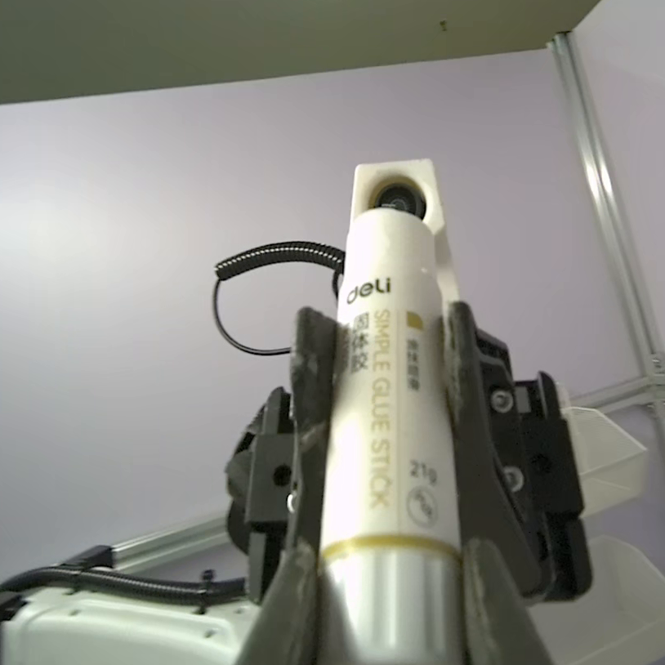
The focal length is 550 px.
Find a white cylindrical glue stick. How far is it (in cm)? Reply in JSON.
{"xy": [391, 518], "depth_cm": 8.7}
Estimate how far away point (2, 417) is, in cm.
66.0
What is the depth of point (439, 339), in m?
0.118
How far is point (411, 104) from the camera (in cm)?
86.6
